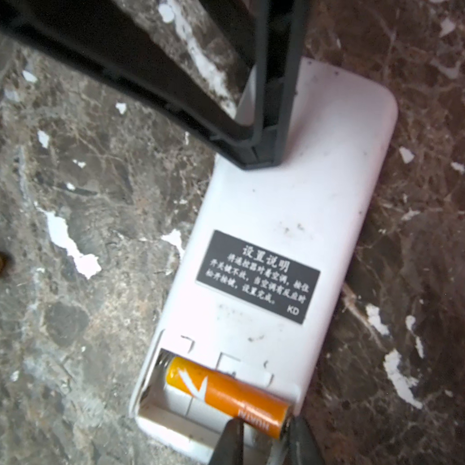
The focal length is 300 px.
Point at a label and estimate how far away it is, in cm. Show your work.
Pixel: (258, 277)
Edges: (205, 255), (311, 298)
Size in pixels = √((311 − 205)² + (298 − 255)²) = 114 px
Real size ≈ 3.7 cm
Depth = focal length × real size / size in pixels = 300 × 3.7 / 114 = 9.7 cm
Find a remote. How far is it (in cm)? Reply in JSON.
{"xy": [321, 201], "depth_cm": 9.9}
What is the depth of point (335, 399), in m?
0.112
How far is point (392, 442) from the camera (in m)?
0.110
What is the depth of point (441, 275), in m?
0.114
